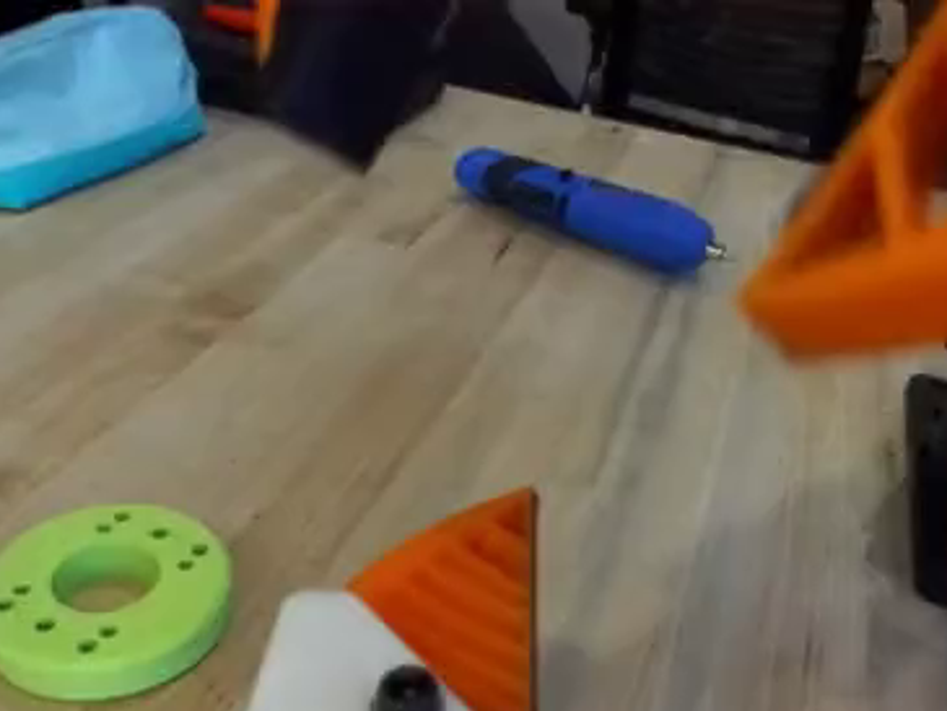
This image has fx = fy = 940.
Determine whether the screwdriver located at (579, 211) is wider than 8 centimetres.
no
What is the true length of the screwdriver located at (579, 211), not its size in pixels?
21.5 centimetres
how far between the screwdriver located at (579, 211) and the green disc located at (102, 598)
43.2 centimetres
